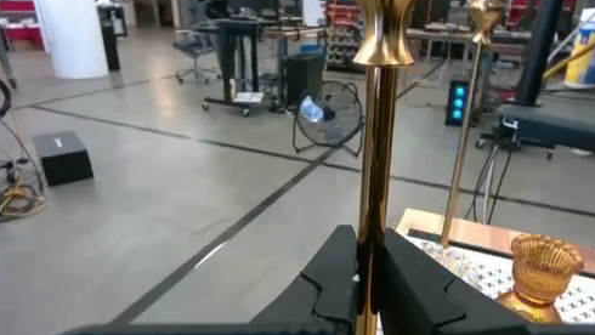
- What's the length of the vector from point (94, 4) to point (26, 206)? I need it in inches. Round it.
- Around 137 in
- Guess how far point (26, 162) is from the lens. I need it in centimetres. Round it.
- Around 278 cm
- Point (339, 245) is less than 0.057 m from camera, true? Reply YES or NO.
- NO
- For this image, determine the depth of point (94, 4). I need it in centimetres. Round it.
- Around 501 cm
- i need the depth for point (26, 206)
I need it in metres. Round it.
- Around 2.48 m
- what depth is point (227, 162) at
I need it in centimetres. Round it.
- Around 312 cm
